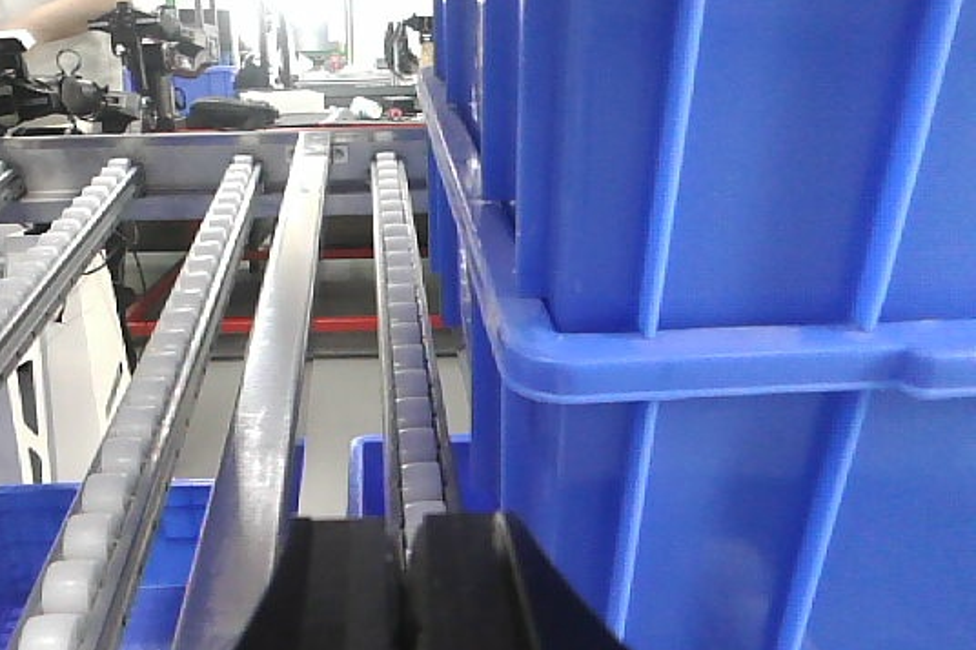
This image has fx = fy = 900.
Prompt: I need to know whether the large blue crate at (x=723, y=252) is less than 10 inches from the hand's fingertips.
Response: yes

